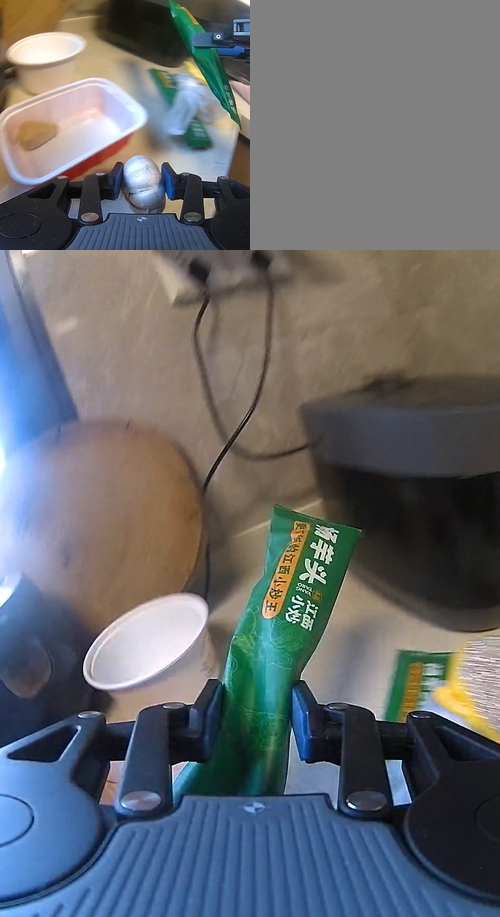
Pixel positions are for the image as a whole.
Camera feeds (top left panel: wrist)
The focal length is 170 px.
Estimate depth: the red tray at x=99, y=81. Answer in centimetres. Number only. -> 26.8
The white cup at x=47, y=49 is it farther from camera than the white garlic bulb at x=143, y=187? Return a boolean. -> true
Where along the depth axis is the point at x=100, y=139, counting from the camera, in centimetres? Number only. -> 25.5
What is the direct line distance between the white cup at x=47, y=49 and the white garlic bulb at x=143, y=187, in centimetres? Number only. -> 34.2
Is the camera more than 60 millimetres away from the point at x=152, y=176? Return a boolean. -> true
